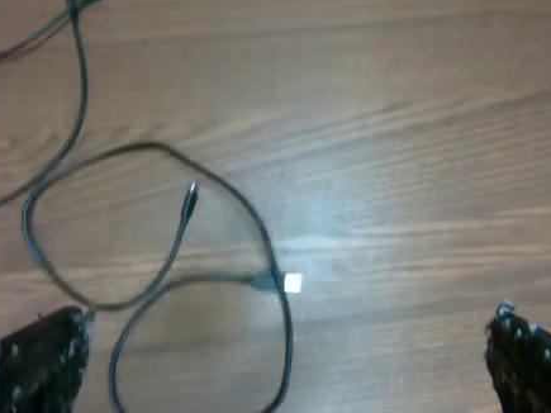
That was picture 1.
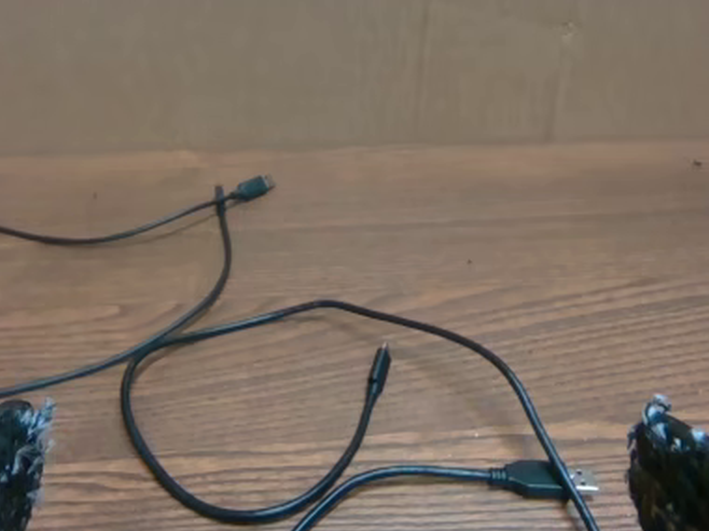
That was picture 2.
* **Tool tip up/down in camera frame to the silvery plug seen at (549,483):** down
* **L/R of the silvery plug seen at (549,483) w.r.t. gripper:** right
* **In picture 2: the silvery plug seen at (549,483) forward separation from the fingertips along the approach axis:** 12.6 cm
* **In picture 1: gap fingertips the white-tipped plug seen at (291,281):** 27.0 cm
